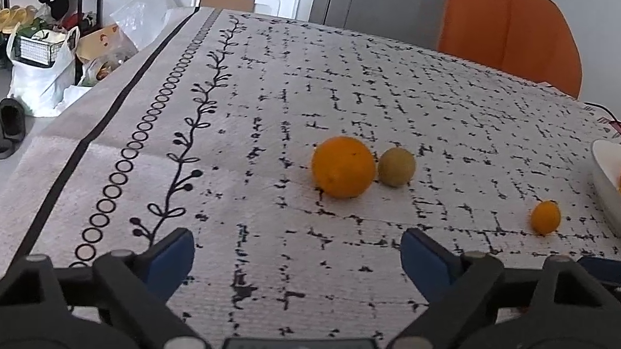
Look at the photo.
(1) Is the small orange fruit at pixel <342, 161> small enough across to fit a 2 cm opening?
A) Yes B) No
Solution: B
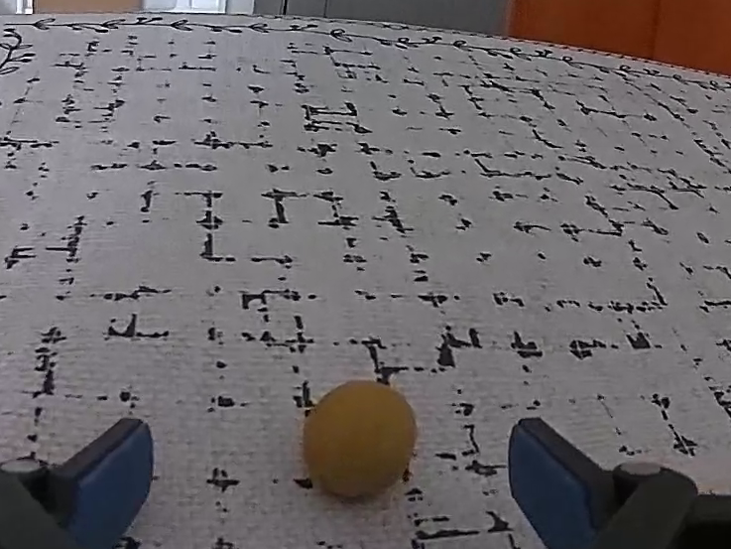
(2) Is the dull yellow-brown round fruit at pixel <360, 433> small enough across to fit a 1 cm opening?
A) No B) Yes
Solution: A
